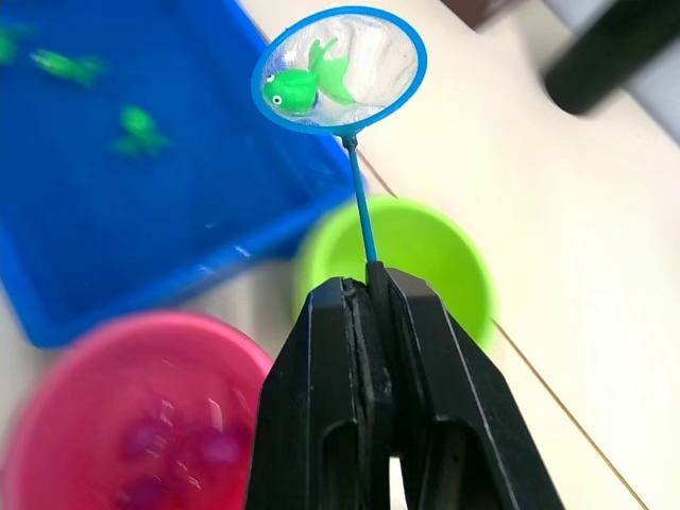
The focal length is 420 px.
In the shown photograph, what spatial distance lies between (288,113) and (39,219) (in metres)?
0.18

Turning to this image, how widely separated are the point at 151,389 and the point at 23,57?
0.850 feet

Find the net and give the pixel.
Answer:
(340, 67)

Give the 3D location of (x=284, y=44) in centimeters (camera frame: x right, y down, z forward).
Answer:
(-2.5, -9.4, 18.7)

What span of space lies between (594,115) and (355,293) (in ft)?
1.74

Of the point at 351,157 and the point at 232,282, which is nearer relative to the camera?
the point at 351,157

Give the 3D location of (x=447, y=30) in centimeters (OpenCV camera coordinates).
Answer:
(12.3, -25.4, 47.2)

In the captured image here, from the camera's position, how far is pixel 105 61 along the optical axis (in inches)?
12.28

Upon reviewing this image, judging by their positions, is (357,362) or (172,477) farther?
(172,477)

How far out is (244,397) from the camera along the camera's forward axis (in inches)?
8.84

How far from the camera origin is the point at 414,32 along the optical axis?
175mm

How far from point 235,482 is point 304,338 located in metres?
0.19

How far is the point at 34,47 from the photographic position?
30.1 cm

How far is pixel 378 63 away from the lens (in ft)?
0.59

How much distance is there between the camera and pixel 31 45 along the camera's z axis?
0.989ft

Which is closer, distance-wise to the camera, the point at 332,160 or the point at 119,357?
the point at 119,357

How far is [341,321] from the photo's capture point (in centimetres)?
7.0

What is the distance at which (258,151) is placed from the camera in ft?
1.02
